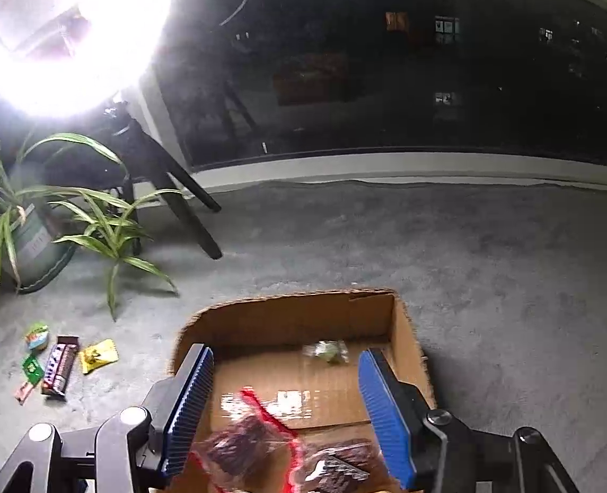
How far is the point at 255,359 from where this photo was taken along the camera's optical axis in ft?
0.887

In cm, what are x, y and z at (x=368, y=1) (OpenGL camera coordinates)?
(8.2, 29.5, -30.6)

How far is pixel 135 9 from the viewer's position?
16.8 cm

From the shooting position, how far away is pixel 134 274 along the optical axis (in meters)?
0.376

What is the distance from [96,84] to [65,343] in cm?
28.4

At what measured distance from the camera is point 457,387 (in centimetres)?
23.2

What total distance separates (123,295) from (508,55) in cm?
59.6

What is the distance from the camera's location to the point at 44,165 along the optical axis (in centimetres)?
35.2

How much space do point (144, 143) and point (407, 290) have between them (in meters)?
0.303

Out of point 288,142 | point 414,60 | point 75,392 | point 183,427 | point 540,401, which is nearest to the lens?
point 183,427

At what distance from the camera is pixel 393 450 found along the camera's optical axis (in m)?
0.073

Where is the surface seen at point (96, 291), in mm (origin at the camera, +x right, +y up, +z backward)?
(-271, -55, -364)

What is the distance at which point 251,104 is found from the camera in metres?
0.418

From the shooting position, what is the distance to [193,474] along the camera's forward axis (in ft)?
0.604

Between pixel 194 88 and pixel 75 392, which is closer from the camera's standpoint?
pixel 75 392

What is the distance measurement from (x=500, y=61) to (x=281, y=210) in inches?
14.78

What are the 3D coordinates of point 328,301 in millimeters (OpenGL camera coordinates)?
(20, -42, -247)

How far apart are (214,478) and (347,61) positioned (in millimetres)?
452

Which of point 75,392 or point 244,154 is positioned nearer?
point 75,392

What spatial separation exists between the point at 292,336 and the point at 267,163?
29.2 centimetres

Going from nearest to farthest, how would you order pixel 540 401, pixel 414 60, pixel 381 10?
pixel 540 401 < pixel 381 10 < pixel 414 60

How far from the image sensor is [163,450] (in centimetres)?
6.2

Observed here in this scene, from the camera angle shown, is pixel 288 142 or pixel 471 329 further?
pixel 288 142
